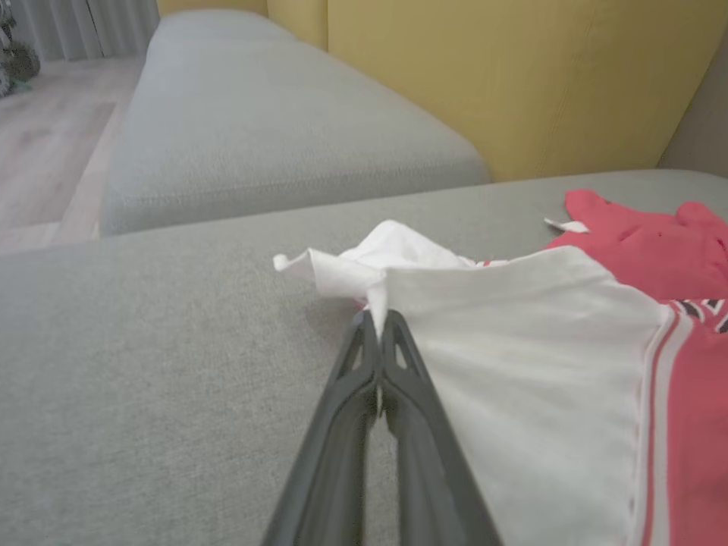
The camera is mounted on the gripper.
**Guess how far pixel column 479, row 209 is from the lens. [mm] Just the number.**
352

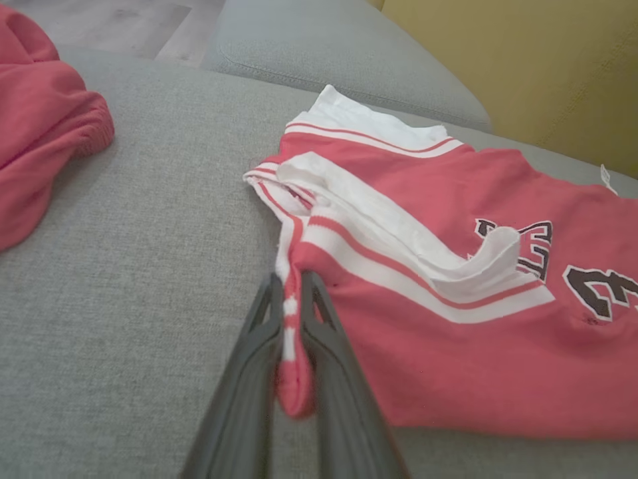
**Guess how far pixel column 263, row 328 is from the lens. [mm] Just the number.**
79

